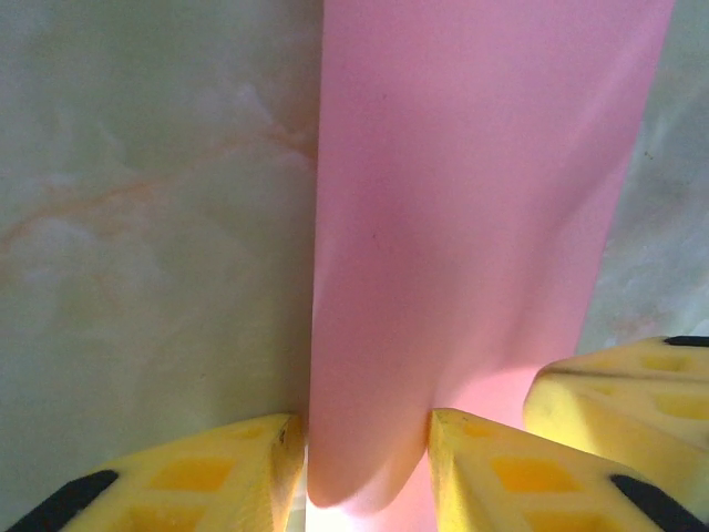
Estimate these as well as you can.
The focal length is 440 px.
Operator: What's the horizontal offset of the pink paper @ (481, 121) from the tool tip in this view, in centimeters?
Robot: 2.3 right
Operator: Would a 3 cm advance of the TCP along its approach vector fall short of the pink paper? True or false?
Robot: False.
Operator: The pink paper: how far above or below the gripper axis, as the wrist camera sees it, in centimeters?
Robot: 5.6 up
